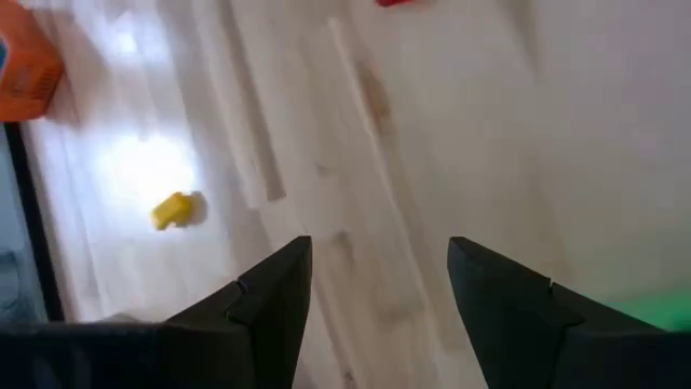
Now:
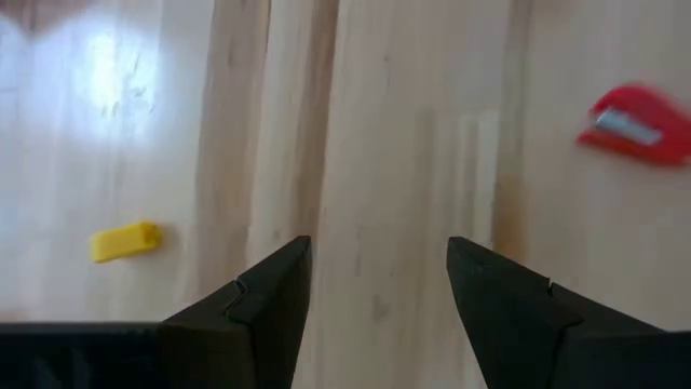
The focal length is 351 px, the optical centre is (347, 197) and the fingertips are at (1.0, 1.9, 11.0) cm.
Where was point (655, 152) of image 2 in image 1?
out of view
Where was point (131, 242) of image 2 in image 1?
[173, 209]
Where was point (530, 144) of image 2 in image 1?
[364, 27]
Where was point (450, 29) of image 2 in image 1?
out of view
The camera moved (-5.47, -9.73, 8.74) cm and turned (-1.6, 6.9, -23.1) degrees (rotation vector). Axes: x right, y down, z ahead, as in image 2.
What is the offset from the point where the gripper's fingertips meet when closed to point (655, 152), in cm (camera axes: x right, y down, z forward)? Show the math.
Same point in image 1: out of view, so can't triangulate
Estimated depth ≈ 13.3 cm
Right of the camera ≈ 11.9 cm
Down from the camera ≈ -1.7 cm
From the fingertips = (right, down, depth) - fingertips = (11.9, -1.7, 13.3) - (1.0, 1.9, 11.0) = (10.9, -3.6, 2.3) cm
Between the fingers? no
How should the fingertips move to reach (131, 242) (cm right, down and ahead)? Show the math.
Same point in image 1: (173, 209)
Lens distortion: small
With the camera's turn undone = (173, 209) rotated by (1.6, -6.9, 23.1) degrees = (130, 117)
Disparity in y = 117 - 242 = -125 px
Pixels from centre = 117 - 197 = -80 px
Depth = (focal length × move down - pixels from centre × move ahead) / disparity = (351 × (-9.73) - (-80) × 8.74) / (-125) = (-3415.23 - (-699.2)) / (-125) = -2716.03 / (-125) = 21.7 cm
Right of the camera ≈ -13.5 cm
Down from the camera ≈ 2.8 cm
From the fingertips = (right, down, depth) - fingertips = (-13.5, 2.8, 21.7) - (1.0, 1.9, 11.0) = (-14.5, 0.9, 10.7) cm
Between the fingers? no
